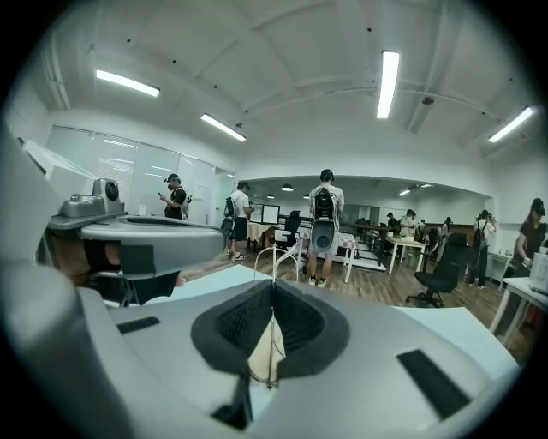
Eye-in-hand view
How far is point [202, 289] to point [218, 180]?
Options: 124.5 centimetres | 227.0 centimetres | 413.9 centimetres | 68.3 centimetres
413.9 centimetres
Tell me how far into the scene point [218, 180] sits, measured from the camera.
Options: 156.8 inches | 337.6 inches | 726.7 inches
156.8 inches
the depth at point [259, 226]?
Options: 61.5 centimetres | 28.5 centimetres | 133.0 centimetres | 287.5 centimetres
287.5 centimetres
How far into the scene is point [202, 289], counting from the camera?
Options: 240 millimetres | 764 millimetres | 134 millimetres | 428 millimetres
428 millimetres
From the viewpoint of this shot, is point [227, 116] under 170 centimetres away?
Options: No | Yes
No
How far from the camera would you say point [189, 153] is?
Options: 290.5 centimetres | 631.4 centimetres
290.5 centimetres
